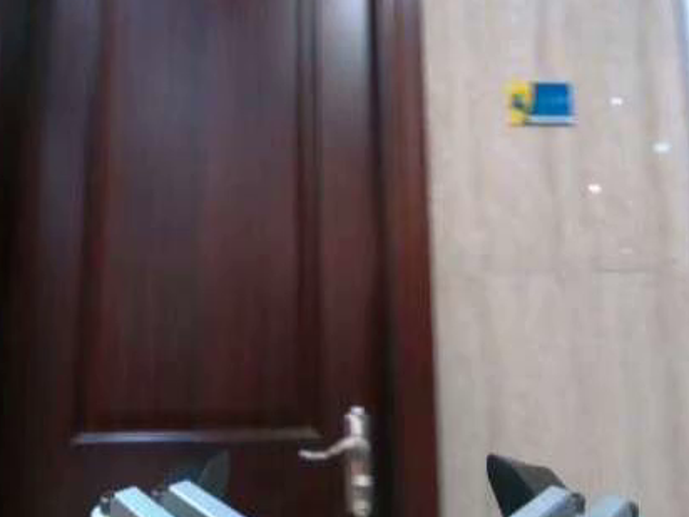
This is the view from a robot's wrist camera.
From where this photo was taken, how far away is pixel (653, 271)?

0.983 meters

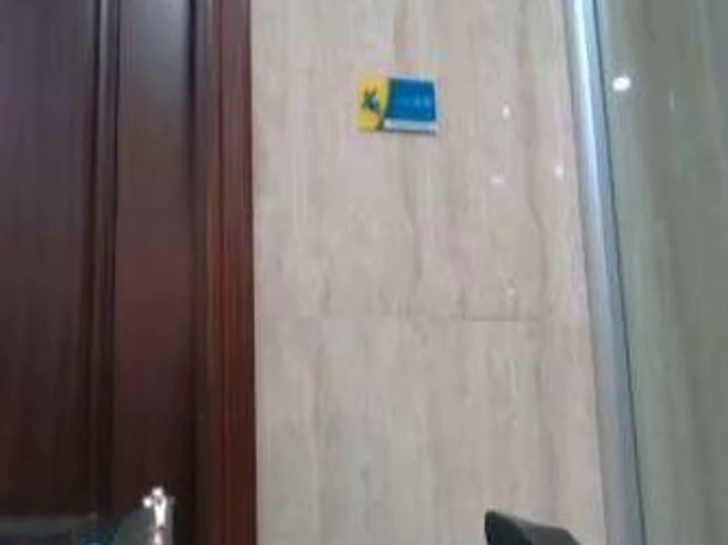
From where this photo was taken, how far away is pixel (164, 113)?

1.050 meters

